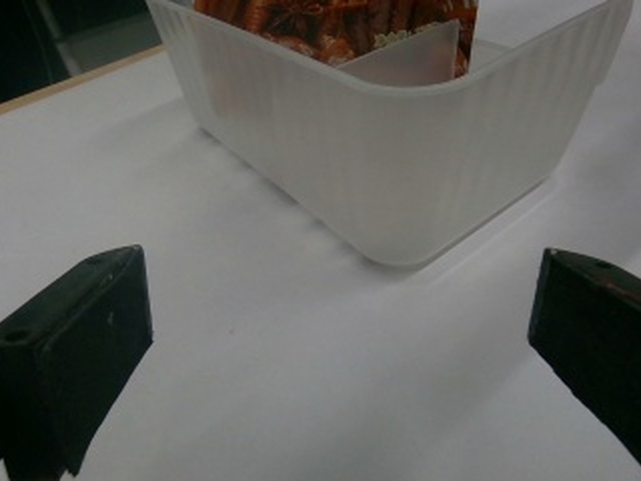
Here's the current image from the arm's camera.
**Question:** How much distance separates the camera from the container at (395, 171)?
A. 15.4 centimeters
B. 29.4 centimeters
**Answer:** A

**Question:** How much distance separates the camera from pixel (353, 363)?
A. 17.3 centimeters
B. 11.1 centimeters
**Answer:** A

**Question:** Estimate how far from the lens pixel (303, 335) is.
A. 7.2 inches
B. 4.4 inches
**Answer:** A

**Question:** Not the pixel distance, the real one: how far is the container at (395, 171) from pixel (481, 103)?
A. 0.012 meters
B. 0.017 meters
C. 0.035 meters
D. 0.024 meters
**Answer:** C

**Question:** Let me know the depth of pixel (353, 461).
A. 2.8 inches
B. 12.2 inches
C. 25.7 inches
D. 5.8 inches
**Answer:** D

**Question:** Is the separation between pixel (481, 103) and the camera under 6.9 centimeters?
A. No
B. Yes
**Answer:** A

